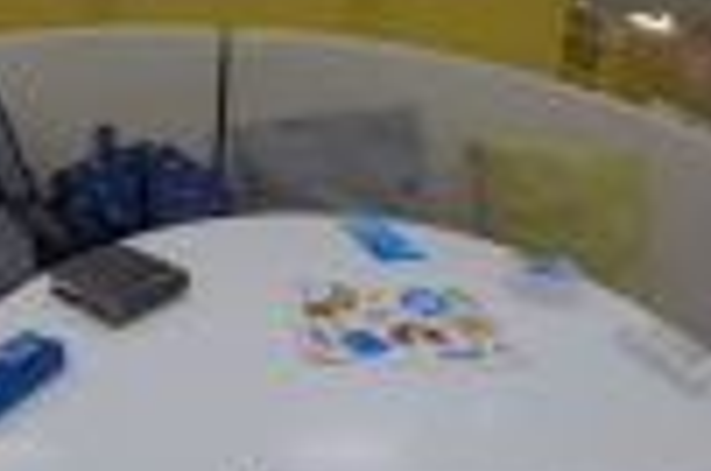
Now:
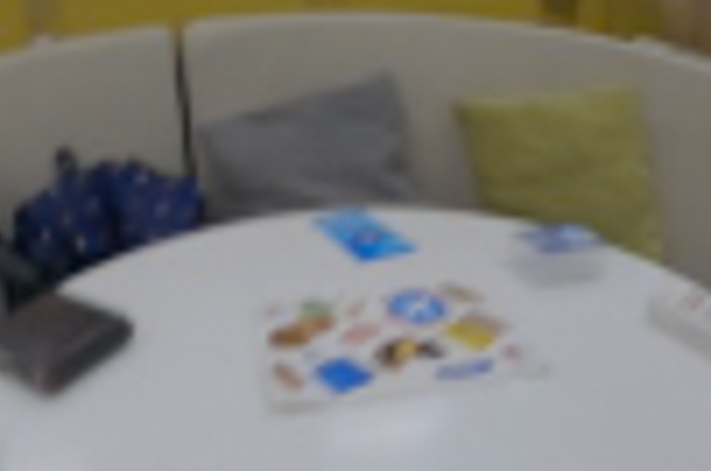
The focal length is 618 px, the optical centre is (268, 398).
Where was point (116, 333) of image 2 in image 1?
[175, 283]
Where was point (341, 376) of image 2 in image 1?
[363, 343]
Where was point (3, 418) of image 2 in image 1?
[76, 337]
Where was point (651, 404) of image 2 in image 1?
[610, 402]
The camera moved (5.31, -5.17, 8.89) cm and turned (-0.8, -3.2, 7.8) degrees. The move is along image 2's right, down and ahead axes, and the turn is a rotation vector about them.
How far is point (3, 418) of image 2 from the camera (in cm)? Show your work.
Match in image 1: (76, 337)
Lens distortion: too large to triangulate
Depth ~ 43.6 cm
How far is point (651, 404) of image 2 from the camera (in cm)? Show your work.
Match in image 1: (610, 402)
Lens distortion: too large to triangulate
Depth ~ 39.8 cm
